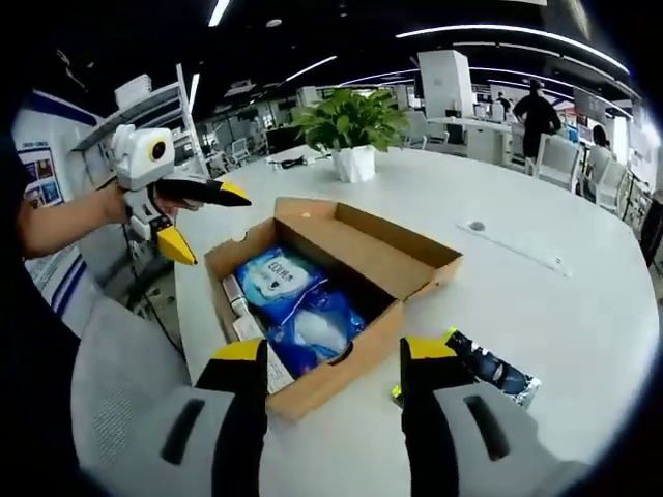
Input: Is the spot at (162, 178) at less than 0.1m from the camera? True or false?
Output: False.
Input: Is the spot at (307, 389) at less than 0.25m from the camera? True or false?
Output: True.
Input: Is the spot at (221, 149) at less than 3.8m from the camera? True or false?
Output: False.
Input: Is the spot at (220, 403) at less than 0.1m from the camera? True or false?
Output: True.
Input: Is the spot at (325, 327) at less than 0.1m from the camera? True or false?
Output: False.
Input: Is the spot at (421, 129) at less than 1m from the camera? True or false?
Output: False.
